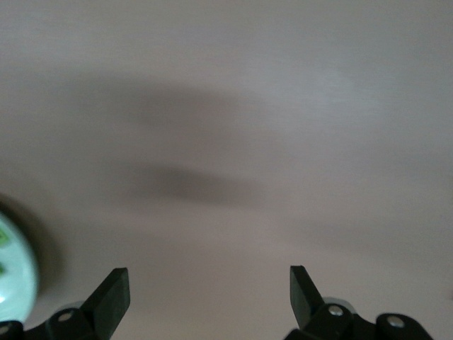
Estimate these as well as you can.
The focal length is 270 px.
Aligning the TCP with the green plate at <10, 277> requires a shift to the left.
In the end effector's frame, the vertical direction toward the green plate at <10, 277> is down.
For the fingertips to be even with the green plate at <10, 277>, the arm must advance 0.15 m.
